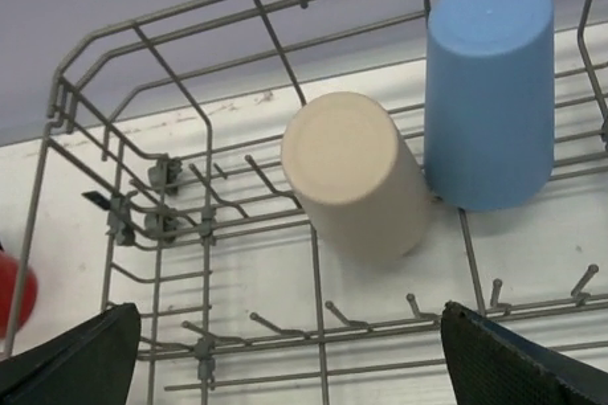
> If the light blue cup near (490,27) slid straight toward the gripper, which way would it move across this image, right or left?
Left.
> With x increasing rightward, is the step dx from the image centre to the light blue cup near (490,27) positive?
Yes.
> If paint floods the photo upward from the bottom, does the light blue cup near (490,27) stay clear of it longer than the beige cup near (353,172)?
Yes.
